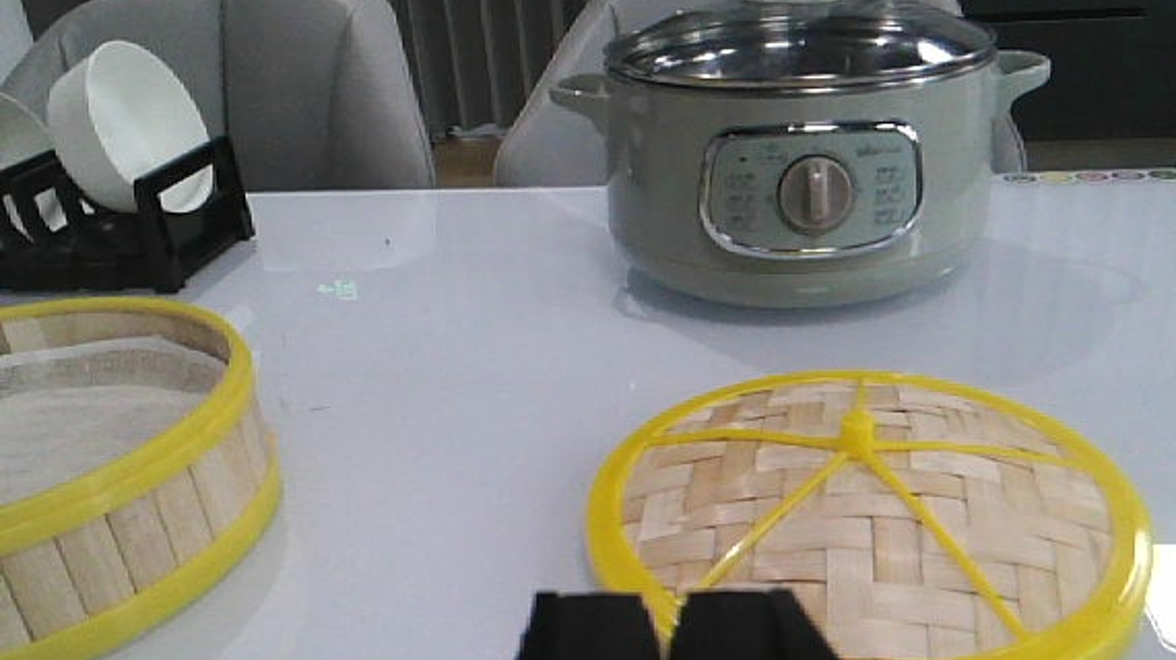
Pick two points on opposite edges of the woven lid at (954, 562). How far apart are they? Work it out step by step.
Real span ≈ 21.3 cm
Opposite edges: (636, 435), (1130, 633)
Span in pixels = √((1130 - 636)² + (633 - 435)²) = 532 px
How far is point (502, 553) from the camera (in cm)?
42.2
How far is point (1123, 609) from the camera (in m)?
0.344
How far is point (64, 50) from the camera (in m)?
1.010
